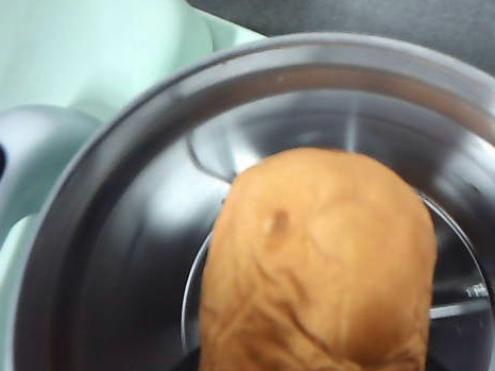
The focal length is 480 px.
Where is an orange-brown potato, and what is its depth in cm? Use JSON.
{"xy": [314, 333], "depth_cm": 7.8}
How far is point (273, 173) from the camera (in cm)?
8.9
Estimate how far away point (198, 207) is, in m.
0.139
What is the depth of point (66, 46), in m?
0.179
